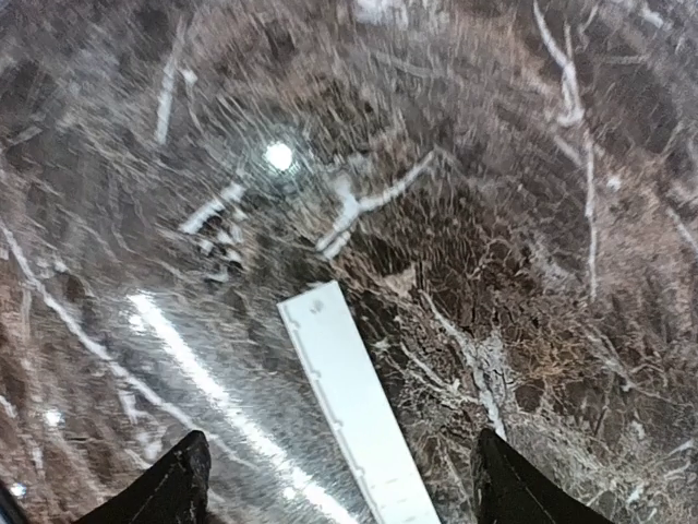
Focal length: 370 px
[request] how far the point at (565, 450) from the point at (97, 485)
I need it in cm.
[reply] 28.4 cm
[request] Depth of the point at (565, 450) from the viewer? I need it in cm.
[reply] 15.3 cm
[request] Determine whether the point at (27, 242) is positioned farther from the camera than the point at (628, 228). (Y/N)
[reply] Y
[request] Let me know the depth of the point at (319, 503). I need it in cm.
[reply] 16.6 cm
